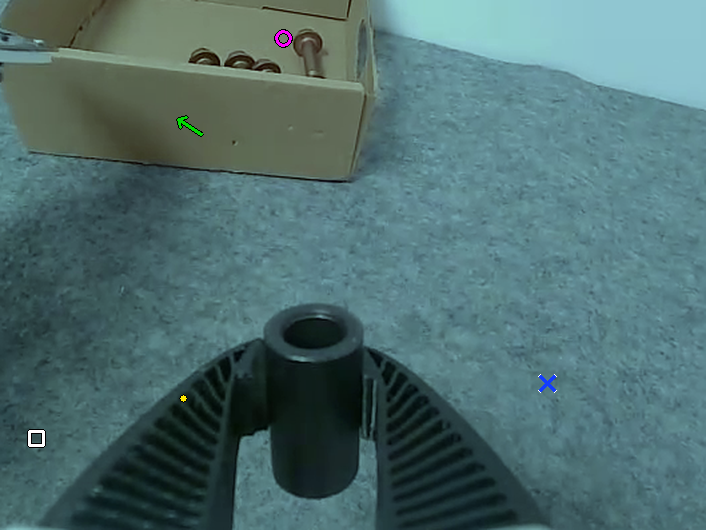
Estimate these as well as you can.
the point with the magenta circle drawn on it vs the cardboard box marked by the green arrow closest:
The cardboard box marked by the green arrow
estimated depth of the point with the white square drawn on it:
9.6 in
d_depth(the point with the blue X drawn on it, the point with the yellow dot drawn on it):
7.4 in
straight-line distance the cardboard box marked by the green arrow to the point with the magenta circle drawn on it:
6.2 in
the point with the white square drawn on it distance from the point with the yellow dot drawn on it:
6.9 in
